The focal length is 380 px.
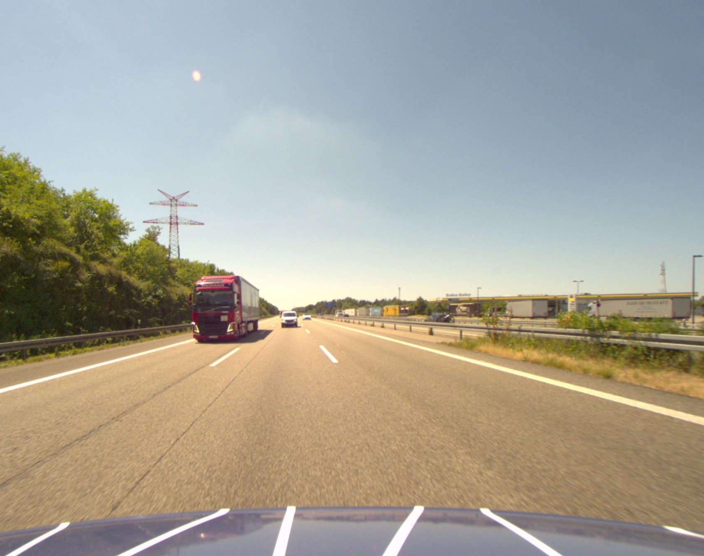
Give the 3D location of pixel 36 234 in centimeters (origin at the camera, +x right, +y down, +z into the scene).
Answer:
(-1944, -277, 2068)

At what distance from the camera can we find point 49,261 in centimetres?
1817

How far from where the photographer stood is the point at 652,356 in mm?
10077

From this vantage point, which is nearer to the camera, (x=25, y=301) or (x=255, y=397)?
(x=255, y=397)

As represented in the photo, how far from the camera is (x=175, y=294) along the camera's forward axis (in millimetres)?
38980

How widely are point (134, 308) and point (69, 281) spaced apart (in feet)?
27.3

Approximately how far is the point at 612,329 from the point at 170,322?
32.6m

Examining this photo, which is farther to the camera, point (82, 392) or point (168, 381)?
point (168, 381)

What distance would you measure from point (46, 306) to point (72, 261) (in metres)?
5.35

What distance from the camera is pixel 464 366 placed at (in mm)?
10957

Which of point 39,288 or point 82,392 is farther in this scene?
point 39,288

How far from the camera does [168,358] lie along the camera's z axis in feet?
43.8

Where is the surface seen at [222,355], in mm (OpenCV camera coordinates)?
(-5253, 3082, 14178)

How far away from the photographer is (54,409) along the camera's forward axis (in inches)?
235

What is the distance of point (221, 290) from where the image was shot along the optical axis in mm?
20216

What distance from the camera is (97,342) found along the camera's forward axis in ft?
64.5

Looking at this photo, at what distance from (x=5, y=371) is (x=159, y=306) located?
2404 centimetres

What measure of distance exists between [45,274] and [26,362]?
24.6 ft

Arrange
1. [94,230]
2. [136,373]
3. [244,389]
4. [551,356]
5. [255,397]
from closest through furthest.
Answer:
[255,397] < [244,389] < [136,373] < [551,356] < [94,230]

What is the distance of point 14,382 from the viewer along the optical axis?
8.47m

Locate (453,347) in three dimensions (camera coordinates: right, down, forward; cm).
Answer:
(380, 280, 1555)

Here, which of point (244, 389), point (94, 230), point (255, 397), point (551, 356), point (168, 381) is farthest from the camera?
point (94, 230)

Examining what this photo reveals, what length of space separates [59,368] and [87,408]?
6.82 metres
